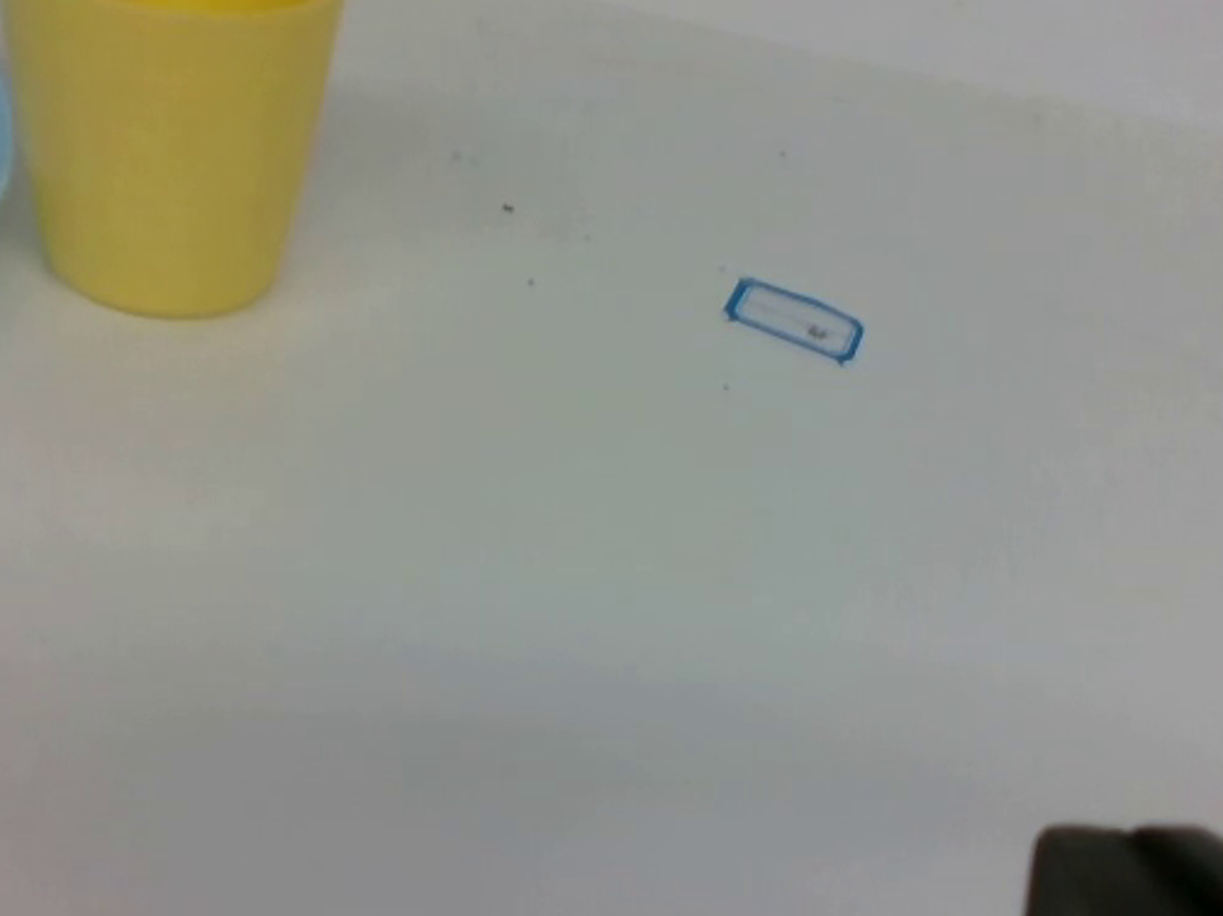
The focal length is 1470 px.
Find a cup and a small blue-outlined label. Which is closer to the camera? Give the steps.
Cup: at (171, 127), depth ≈ 29.7 cm
Small blue-outlined label: at (795, 325), depth ≈ 38.8 cm
Comparison: 29.7 < 38.8
Closer to the camera: cup
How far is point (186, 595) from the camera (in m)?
0.280
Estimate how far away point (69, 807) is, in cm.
24.4
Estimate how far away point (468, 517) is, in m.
0.312
